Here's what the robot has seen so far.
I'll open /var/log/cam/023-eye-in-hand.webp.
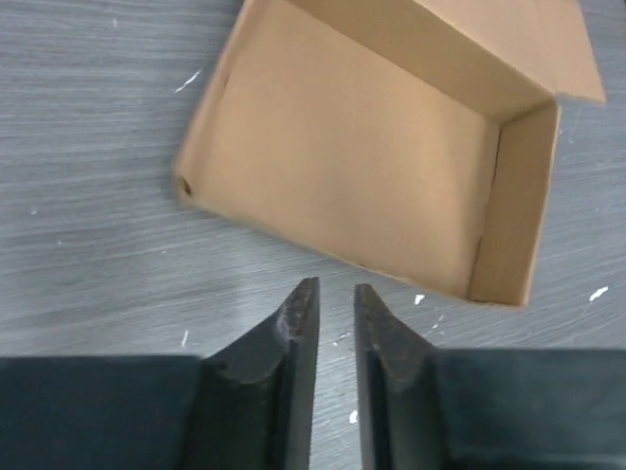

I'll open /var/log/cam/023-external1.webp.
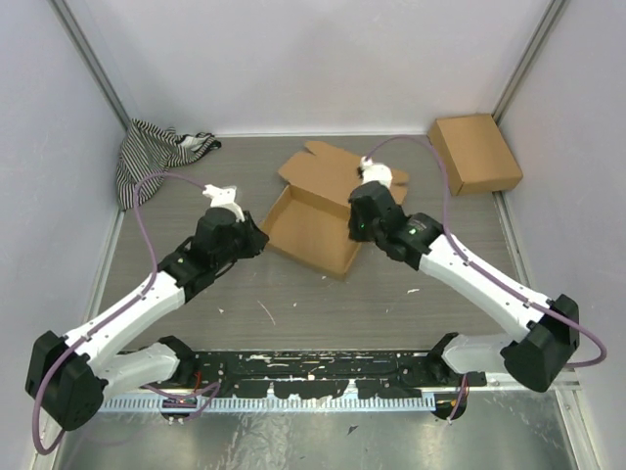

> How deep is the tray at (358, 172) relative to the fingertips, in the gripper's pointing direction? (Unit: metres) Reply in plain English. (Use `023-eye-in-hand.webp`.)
About 0.17 m along the axis.
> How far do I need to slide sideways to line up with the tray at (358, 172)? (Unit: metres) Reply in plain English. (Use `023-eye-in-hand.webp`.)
Approximately 0.02 m right.
